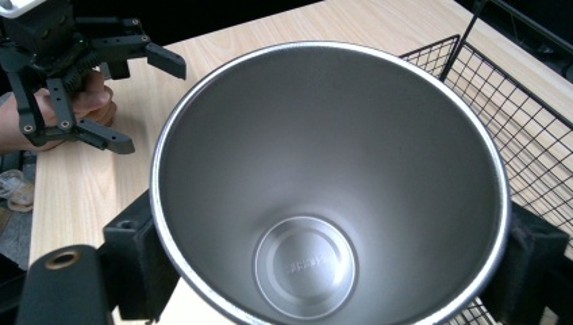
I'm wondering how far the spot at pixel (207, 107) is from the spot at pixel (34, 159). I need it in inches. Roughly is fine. around 57in
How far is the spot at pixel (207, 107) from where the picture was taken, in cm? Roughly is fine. around 8cm
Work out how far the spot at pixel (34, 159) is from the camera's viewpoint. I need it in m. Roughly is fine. around 1.16m
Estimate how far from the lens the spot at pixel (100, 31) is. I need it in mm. around 270mm
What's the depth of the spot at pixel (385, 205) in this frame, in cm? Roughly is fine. around 10cm
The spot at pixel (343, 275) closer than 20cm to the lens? yes
